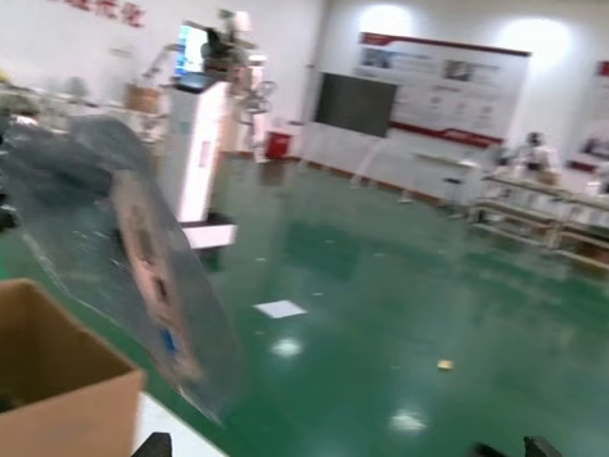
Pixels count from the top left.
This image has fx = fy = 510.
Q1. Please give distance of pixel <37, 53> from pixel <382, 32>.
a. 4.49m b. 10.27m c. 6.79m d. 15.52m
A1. a

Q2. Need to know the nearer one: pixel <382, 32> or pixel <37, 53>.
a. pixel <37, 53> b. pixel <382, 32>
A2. a

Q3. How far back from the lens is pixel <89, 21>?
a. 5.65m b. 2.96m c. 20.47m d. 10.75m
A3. a

